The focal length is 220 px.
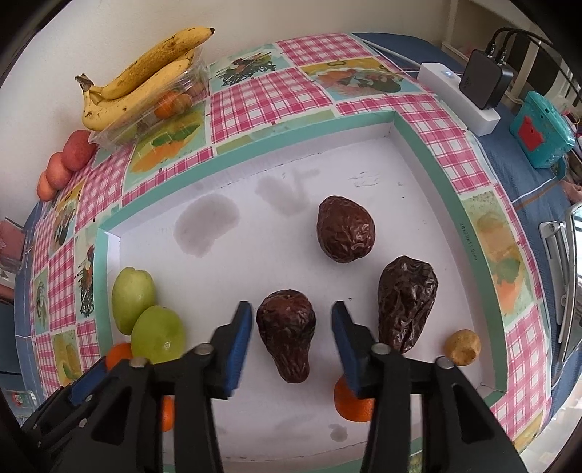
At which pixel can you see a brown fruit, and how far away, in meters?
(286, 333), 0.104 meters

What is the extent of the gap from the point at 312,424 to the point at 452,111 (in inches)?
12.28

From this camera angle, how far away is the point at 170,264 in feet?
0.523

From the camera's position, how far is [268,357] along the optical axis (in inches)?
5.13

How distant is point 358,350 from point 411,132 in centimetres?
15.0

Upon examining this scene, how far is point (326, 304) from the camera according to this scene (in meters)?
0.134

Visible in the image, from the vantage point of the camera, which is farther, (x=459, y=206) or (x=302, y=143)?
(x=302, y=143)

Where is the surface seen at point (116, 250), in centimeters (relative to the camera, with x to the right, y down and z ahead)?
(-17.2, 0.1, 17.2)

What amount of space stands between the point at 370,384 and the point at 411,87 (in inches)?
10.86

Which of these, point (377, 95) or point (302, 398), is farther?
point (377, 95)

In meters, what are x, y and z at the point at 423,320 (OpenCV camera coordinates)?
(0.076, 0.040, 0.106)

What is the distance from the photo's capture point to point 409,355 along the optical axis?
0.116 meters

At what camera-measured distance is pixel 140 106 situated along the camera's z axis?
0.177 metres

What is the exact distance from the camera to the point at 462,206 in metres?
0.109

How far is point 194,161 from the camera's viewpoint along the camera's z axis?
0.181m

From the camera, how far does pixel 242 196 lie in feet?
0.542

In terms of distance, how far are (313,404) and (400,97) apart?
0.914ft

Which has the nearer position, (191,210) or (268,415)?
(268,415)
